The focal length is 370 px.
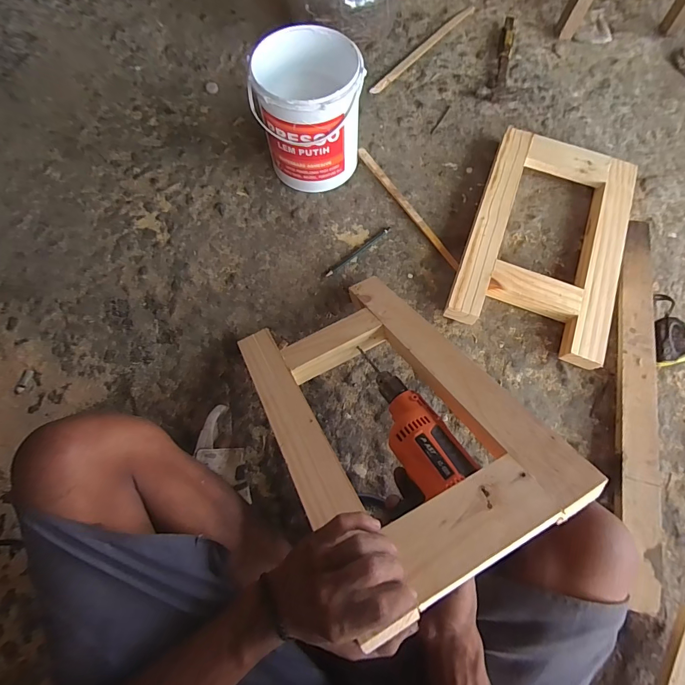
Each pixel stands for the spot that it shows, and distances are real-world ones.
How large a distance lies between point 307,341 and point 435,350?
193 millimetres

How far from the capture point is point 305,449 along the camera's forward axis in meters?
0.432

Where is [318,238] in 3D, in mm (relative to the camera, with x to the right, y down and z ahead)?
(-46, -197, 702)

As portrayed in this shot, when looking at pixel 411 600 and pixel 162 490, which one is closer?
pixel 411 600

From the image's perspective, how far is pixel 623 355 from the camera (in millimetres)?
611

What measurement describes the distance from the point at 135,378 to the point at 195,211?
338mm

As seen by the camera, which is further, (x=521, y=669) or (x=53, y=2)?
(x=53, y=2)

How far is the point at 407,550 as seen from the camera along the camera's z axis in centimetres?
32.6

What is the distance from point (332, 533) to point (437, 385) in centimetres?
22.1

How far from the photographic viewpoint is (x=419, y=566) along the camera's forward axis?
0.317 metres

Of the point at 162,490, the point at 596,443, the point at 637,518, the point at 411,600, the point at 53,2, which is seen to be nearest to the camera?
the point at 411,600

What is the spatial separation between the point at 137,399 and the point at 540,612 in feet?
1.955

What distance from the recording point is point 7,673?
18.74 inches

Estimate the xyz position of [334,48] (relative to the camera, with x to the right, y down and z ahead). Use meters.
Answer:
(-0.014, -0.520, 0.653)

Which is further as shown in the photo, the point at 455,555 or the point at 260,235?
the point at 260,235

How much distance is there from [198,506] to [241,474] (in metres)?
0.113

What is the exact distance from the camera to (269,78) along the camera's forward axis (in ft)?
2.001

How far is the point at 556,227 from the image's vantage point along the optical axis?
717 mm

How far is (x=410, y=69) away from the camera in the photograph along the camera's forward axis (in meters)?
0.862

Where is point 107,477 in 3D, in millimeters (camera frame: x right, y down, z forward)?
(-224, 129, 353)

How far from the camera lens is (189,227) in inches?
27.72

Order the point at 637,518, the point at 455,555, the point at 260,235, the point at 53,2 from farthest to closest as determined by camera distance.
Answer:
the point at 53,2 > the point at 260,235 > the point at 637,518 > the point at 455,555

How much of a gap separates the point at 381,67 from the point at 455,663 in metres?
1.077
